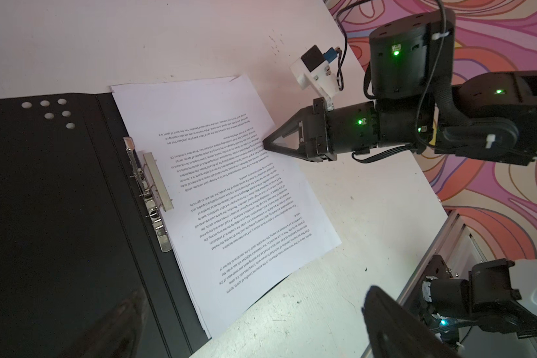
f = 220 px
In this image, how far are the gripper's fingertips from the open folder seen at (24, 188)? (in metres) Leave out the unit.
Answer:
0.254
